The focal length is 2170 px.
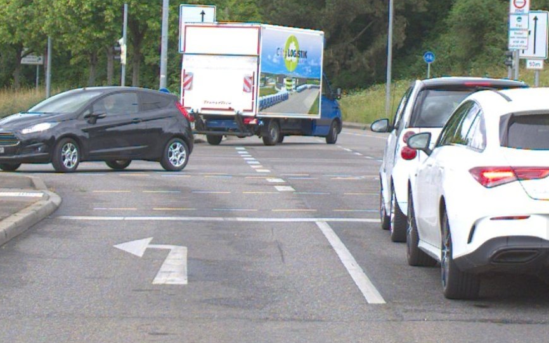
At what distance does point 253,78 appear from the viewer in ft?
191

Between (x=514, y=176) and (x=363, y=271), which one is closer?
(x=514, y=176)

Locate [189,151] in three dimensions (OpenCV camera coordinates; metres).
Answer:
(-1.46, -0.34, 37.58)

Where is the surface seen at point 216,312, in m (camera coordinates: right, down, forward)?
(-0.37, 0.89, 13.91)

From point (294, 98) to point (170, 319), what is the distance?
46475 millimetres

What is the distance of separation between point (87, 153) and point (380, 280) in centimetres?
2044

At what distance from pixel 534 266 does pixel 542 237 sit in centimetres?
19

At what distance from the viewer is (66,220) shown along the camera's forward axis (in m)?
22.9

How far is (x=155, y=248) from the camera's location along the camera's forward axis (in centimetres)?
1911

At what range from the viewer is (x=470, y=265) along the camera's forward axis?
14485 millimetres

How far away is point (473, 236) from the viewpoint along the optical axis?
46.9ft

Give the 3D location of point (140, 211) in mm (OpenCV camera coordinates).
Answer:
(-1517, 447, 24633)

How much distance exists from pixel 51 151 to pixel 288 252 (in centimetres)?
1770

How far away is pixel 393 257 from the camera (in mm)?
18309

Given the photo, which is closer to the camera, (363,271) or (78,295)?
(78,295)

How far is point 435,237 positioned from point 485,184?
3.02 metres

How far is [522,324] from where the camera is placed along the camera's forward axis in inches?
531

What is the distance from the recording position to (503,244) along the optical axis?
1393 centimetres

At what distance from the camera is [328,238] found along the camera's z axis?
20.6m

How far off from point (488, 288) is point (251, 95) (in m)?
44.4
